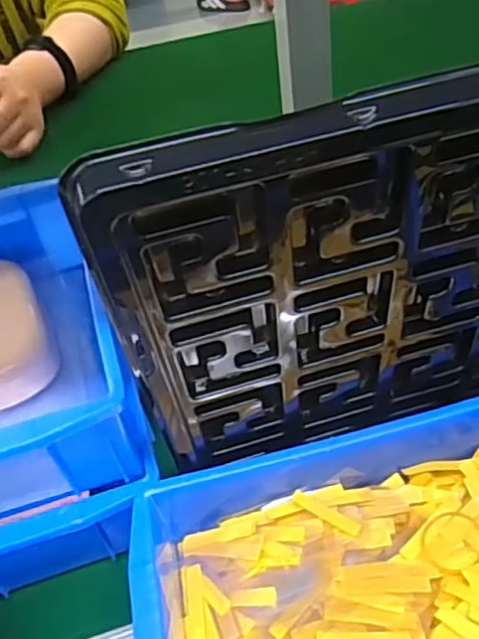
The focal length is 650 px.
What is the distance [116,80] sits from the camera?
30.35 inches

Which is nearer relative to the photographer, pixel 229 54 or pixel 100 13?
pixel 229 54

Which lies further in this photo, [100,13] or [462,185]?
[100,13]

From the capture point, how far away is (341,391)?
11.50 inches

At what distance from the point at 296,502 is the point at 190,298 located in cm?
14.0

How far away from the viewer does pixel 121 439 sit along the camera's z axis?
0.293 meters

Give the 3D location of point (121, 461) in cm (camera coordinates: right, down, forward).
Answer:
(-5.3, 6.5, 30.0)

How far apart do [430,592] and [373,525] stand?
0.041m

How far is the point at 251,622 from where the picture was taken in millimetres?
282

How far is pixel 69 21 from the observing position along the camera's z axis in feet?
2.547

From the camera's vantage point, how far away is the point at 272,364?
0.259 m

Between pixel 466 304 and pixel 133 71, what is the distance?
62.0cm

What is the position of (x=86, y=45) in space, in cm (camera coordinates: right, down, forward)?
(-17.7, -32.1, 78.2)

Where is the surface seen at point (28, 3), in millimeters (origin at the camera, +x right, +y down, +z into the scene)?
(-272, -410, 872)

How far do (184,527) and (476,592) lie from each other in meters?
0.143

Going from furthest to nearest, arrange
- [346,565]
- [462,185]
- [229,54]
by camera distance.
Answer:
[229,54], [346,565], [462,185]

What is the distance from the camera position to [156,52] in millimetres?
785

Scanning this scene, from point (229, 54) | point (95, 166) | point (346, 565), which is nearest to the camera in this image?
point (95, 166)

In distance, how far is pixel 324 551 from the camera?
0.978 ft

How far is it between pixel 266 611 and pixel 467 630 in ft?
0.282

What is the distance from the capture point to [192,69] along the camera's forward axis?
73.9cm

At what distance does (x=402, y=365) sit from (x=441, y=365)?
0.020 meters
